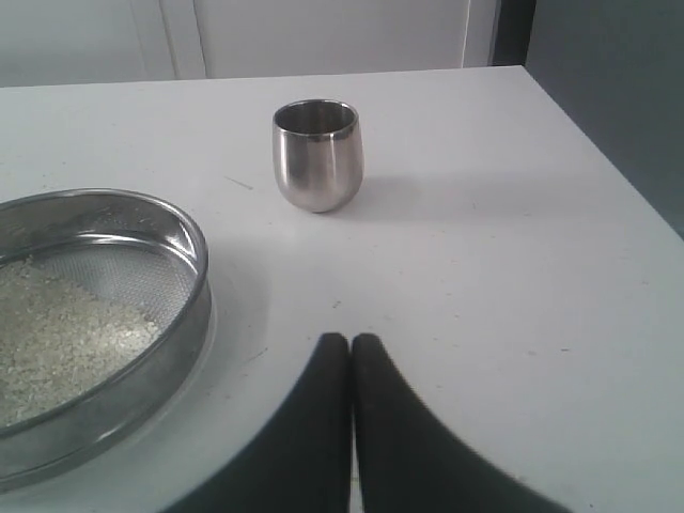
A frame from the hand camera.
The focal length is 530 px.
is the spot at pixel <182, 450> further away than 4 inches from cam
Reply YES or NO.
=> YES.
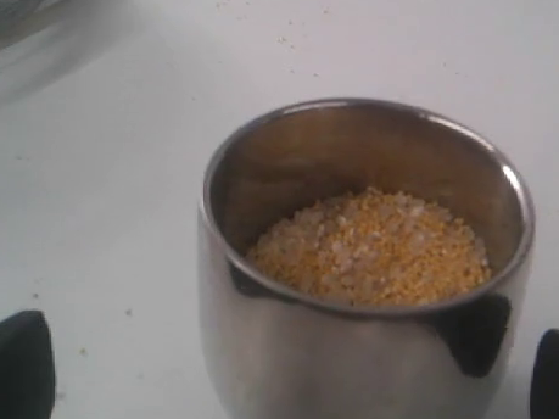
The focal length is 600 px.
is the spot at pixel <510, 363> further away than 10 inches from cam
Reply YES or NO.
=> NO.
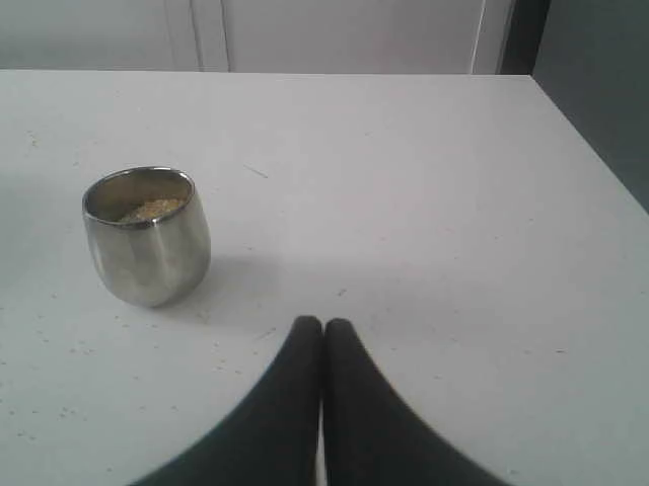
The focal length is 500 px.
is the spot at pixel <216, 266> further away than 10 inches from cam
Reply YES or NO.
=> YES.
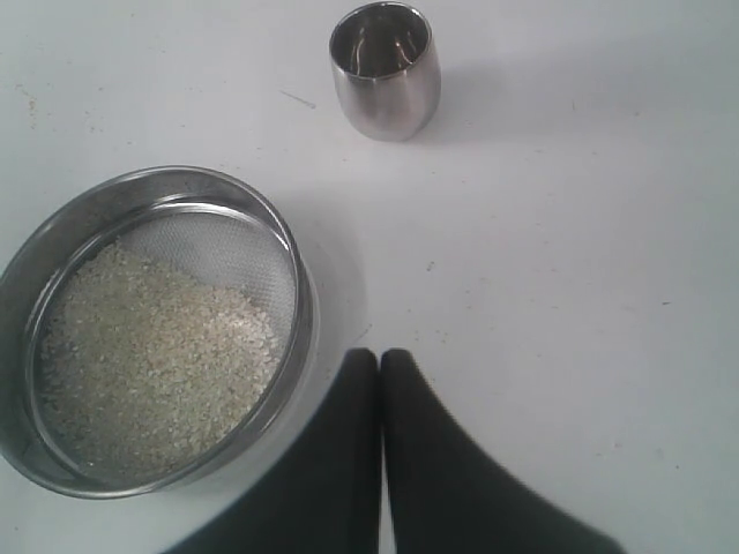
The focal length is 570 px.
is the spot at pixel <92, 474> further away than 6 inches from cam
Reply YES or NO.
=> YES.
